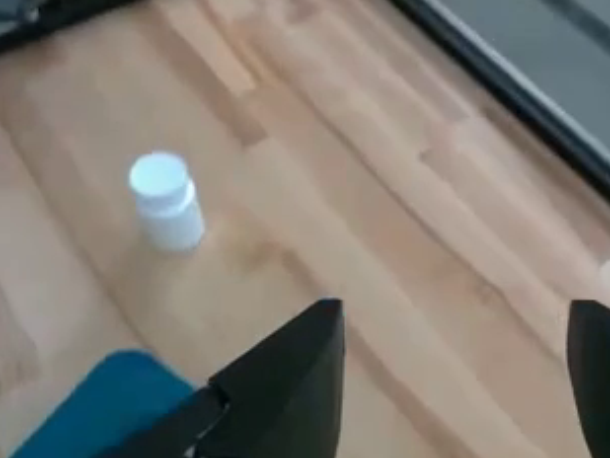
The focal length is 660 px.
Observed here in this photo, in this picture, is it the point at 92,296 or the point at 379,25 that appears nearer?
the point at 92,296

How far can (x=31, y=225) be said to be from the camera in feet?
1.684

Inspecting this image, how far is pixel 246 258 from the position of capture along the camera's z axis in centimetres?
49.3

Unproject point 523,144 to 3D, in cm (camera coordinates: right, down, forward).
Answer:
(18.6, -7.2, 54.1)

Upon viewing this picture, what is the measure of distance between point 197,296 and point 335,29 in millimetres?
290

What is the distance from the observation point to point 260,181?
1.735 feet

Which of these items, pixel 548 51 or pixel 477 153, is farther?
pixel 548 51

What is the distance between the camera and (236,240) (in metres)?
0.501

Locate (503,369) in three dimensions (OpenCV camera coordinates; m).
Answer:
(0.137, 0.097, 0.440)

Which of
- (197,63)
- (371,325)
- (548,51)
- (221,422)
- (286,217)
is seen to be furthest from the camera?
(548,51)

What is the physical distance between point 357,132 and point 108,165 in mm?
198

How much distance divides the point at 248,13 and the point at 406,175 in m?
0.232

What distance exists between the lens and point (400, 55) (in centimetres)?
59.8

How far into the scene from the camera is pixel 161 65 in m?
0.596

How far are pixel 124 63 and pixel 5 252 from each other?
194mm

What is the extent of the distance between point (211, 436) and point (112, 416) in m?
0.334

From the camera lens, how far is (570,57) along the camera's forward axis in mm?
1812

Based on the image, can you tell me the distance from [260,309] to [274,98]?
7.74 inches

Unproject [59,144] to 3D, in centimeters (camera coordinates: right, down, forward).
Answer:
(-18.9, -6.6, 55.2)

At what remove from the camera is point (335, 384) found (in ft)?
0.307

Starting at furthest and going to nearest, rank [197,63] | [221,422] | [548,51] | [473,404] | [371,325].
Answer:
1. [548,51]
2. [197,63]
3. [371,325]
4. [473,404]
5. [221,422]

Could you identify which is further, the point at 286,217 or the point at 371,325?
the point at 286,217

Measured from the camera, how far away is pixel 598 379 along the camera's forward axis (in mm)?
88
